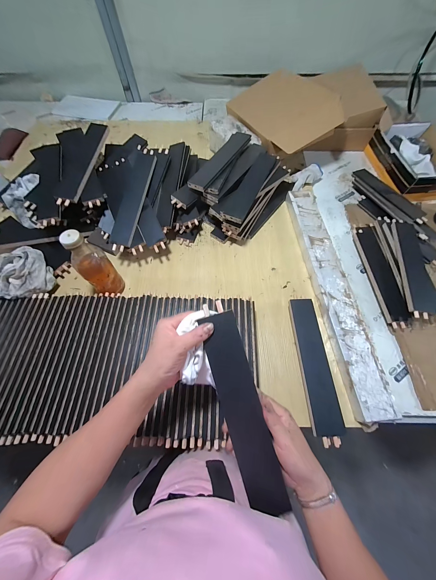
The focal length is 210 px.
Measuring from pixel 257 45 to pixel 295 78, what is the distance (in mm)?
381

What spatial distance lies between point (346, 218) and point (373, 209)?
8.9cm

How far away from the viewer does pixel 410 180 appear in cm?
70.9

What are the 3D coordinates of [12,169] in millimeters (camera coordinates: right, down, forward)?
(-801, -470, 829)

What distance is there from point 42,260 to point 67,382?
33.0 cm

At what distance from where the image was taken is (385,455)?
1172 mm

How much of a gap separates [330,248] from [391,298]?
204mm

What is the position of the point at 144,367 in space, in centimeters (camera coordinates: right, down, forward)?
(-9.9, 10.6, 28.9)

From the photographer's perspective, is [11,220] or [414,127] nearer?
[11,220]

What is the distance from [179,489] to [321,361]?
0.361 m

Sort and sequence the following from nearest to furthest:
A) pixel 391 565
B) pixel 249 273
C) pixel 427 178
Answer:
1. pixel 249 273
2. pixel 427 178
3. pixel 391 565

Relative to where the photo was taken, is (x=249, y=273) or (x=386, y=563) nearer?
(x=249, y=273)

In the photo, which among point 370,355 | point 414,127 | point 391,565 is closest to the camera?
point 370,355

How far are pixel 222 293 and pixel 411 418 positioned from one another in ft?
1.758

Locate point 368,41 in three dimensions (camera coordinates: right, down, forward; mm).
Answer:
(628, -1041, 890)

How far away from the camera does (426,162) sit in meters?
0.758

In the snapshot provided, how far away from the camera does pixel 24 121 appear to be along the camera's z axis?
0.953 metres

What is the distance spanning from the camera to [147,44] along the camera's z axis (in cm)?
92.0

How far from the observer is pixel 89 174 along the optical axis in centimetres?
60.6

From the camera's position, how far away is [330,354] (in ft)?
1.722

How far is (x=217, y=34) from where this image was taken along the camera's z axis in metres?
0.914

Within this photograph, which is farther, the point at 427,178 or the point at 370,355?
the point at 427,178

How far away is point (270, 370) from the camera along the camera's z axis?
0.507 m
